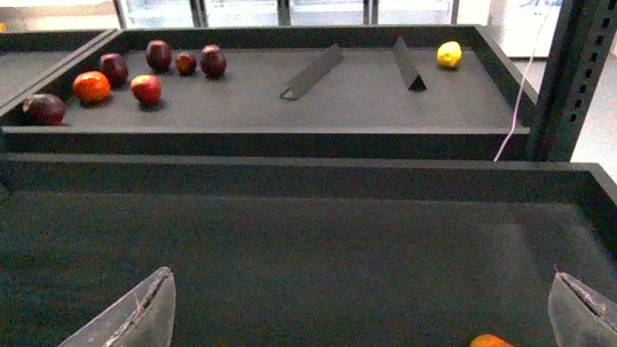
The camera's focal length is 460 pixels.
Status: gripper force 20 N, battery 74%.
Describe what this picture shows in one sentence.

A black rack has a group of red, orange and dark fruits on the left of its upper shelf and a yellow one on the right, with gripper fingers and part of an orange object at the bottom of the view.

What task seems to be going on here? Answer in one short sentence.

The gripper seems to be picking up or moving fruit on the shelves.

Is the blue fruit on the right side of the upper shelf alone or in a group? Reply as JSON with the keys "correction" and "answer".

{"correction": "The fruit on the right side of the upper shelf is yellow, not blue.", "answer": "It is alone."}

need width of the apple at 145,87
(in centimeters) A rough figure will do. Digits only.

7

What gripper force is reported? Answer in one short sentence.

The reported gripper force is 20 N.

